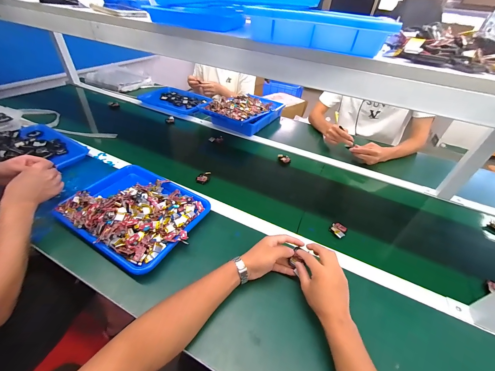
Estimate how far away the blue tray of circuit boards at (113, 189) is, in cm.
58.3
